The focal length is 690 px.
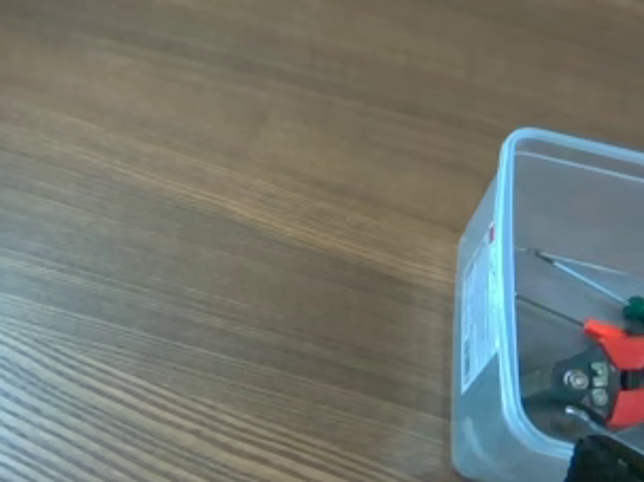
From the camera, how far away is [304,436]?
0.38 meters

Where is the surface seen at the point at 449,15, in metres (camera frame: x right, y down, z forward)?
(0.107, -0.193, 0.602)

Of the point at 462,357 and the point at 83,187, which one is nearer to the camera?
the point at 462,357

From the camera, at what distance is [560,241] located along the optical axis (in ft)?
1.52

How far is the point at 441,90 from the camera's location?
548 millimetres

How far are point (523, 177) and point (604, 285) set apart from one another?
0.366 feet

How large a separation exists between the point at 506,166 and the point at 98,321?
0.24 metres

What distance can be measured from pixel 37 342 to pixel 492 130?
0.36 meters

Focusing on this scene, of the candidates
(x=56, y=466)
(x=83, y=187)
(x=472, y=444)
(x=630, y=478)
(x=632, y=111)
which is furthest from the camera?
(x=632, y=111)

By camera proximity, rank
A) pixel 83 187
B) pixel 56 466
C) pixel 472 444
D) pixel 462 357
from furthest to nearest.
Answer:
pixel 83 187
pixel 462 357
pixel 472 444
pixel 56 466

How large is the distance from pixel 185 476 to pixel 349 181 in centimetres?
22.5

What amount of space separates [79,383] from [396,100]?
31.2cm

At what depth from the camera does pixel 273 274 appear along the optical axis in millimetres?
428

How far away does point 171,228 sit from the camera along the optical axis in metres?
0.43

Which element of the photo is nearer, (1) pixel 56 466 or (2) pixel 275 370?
(1) pixel 56 466

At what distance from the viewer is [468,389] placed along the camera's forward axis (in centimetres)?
37.6

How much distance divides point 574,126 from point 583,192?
15.3 cm

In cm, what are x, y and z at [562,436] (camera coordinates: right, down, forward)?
(13.5, 11.1, 41.1)

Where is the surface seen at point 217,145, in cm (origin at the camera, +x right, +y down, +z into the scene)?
(-7.3, -6.6, 47.4)

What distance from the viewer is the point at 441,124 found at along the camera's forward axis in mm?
528

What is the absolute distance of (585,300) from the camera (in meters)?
0.47

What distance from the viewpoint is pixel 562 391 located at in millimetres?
412

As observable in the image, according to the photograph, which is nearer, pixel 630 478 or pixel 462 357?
pixel 630 478
